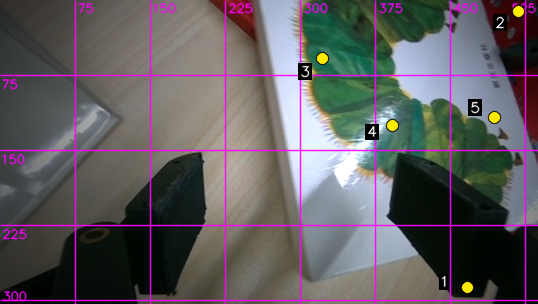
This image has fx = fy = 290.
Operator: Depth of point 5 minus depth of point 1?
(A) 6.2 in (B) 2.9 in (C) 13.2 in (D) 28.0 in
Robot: (B) 2.9 in
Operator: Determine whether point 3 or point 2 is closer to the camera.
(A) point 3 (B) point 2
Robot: (A) point 3
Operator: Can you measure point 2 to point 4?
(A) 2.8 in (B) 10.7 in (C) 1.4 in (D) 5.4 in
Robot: (D) 5.4 in
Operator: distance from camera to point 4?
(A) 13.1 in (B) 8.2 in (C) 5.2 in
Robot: (C) 5.2 in
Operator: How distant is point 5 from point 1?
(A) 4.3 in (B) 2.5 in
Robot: (A) 4.3 in
